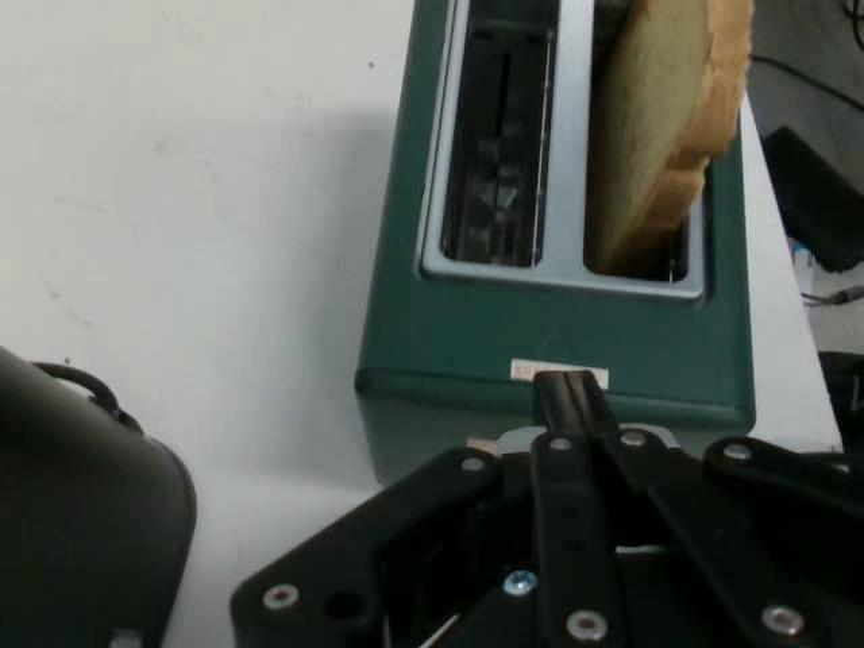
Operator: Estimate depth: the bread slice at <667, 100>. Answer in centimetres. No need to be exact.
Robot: 28 cm.
